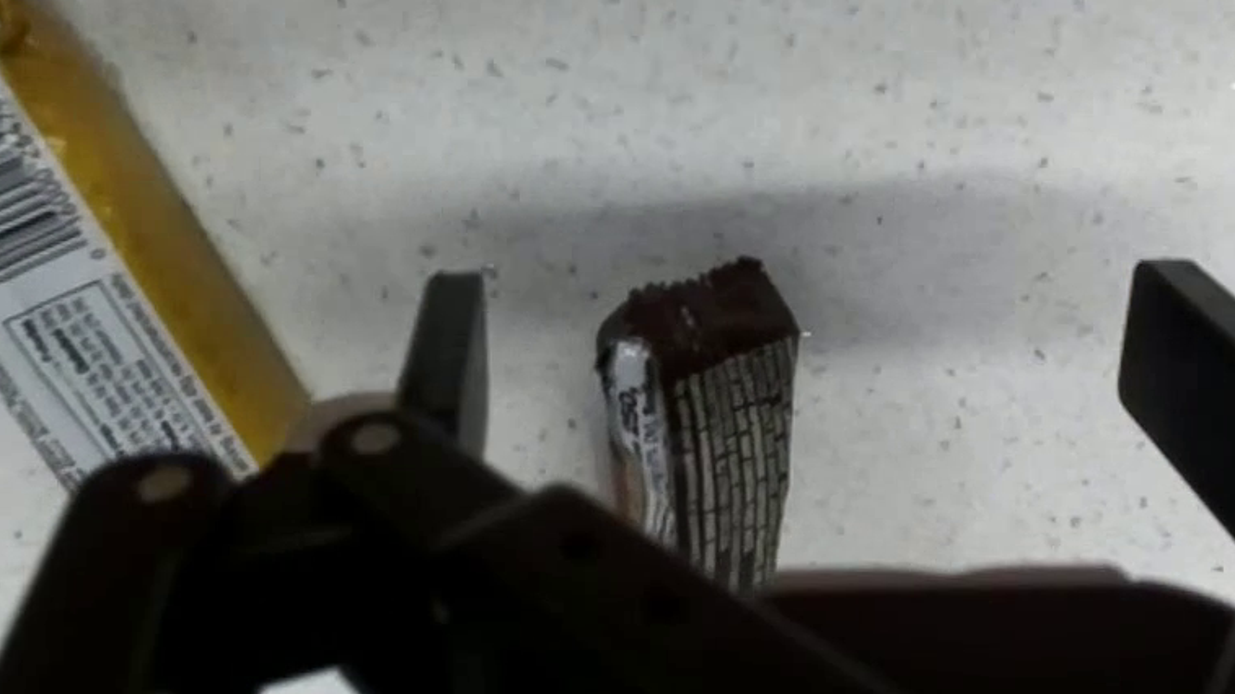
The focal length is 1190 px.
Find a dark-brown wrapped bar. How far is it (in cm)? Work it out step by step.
Position in the image: (735, 421)
Endpoints: (606, 414), (791, 428)
Apparent size = sqrt((791 - 606)^2 + (428 - 414)^2) = 186 px
Physical size ≈ 3.3 cm
Depth = focal length * physical size / apparent size = 1190 * 3.3 / 186 = 21.1 cm
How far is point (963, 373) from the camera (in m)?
0.227
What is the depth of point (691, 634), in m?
0.081
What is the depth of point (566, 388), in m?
0.233
